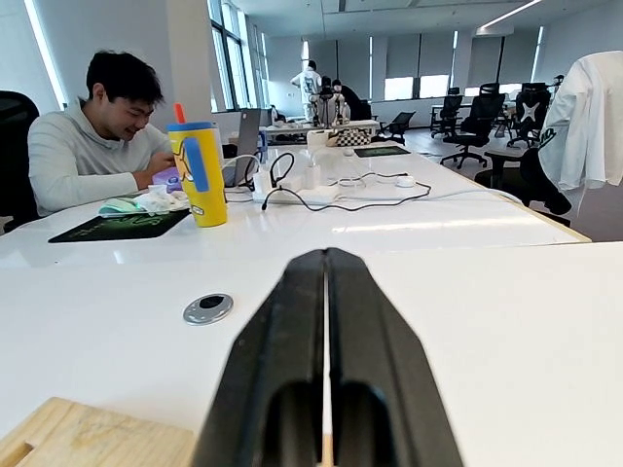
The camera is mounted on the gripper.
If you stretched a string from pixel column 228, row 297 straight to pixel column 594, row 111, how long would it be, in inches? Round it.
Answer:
roughly 71 inches
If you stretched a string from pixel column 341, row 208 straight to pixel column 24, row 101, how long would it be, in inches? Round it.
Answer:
roughly 61 inches
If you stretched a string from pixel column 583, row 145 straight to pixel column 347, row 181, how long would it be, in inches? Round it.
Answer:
roughly 51 inches
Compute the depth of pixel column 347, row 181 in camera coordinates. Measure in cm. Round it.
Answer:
roughly 94 centimetres
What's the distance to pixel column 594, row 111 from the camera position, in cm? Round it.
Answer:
roughly 133 centimetres
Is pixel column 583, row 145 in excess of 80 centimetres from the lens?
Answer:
yes
